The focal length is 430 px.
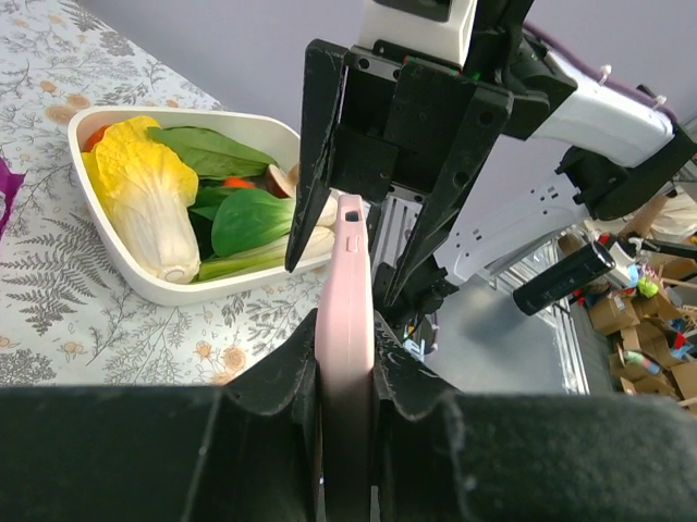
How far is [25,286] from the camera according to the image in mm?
429

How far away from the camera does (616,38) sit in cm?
64.6

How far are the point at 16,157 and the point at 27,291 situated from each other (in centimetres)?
18.7

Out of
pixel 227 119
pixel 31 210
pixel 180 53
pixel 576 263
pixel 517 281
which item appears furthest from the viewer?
pixel 517 281

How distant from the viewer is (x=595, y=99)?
355 millimetres

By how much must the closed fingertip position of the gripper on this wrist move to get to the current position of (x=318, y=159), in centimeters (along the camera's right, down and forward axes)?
(-1.5, -7.8, 8.6)

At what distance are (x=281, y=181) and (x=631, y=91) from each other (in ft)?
1.526

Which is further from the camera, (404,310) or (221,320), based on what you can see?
(404,310)

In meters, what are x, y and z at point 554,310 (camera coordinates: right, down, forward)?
(0.512, 0.114, 1.055)

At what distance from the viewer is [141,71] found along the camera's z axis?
2.323 ft

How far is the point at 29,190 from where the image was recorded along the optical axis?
1.599 ft

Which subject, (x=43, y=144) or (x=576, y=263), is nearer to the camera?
(x=43, y=144)

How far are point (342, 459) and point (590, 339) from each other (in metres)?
3.407

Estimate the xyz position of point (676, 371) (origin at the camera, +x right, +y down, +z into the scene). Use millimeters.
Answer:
(2300, 750, 2955)

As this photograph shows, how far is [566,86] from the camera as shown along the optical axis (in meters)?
0.322

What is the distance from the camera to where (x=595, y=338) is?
3.030 metres

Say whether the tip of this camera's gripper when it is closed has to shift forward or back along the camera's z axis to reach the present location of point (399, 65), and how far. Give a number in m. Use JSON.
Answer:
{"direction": "forward", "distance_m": 0.074}

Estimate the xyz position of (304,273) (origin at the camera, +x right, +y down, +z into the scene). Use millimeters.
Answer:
(-70, 13, 657)

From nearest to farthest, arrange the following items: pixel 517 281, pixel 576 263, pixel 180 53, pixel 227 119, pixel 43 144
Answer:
pixel 43 144 < pixel 227 119 < pixel 180 53 < pixel 576 263 < pixel 517 281

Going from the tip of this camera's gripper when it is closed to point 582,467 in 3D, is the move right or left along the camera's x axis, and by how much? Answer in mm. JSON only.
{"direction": "right", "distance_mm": 19}

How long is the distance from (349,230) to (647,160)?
1.440ft

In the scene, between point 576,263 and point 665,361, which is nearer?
point 576,263

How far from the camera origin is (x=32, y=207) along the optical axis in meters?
0.478

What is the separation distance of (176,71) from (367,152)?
0.725 meters

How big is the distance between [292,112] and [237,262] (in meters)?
0.410

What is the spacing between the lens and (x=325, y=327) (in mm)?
99

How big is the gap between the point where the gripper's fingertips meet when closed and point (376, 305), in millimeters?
547
